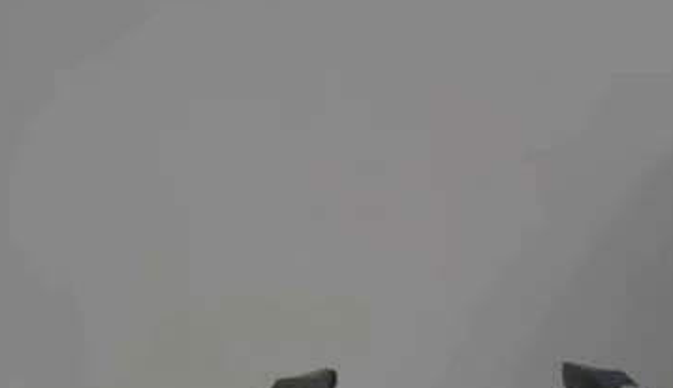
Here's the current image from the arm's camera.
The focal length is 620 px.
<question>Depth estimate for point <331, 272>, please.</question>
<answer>Approx. 0.514 m.</answer>
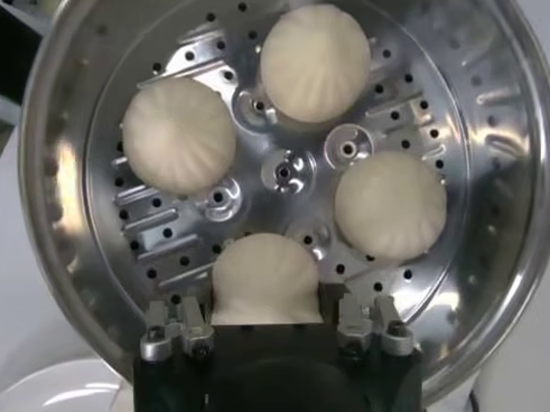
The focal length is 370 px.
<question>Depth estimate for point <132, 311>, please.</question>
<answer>Approx. 0.237 m.</answer>
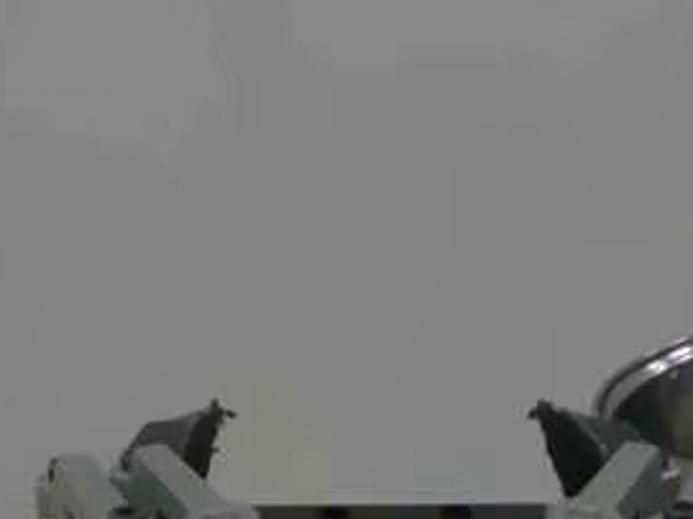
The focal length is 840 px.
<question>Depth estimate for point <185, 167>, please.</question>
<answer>Approx. 0.637 m.</answer>
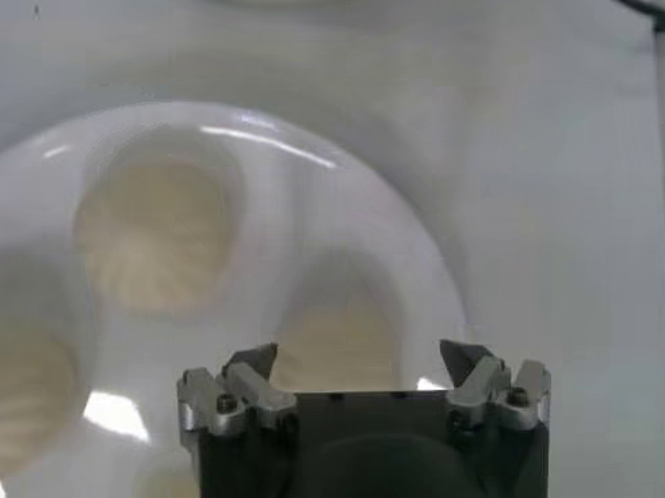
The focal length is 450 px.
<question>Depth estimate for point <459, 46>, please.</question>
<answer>Approx. 0.316 m.</answer>
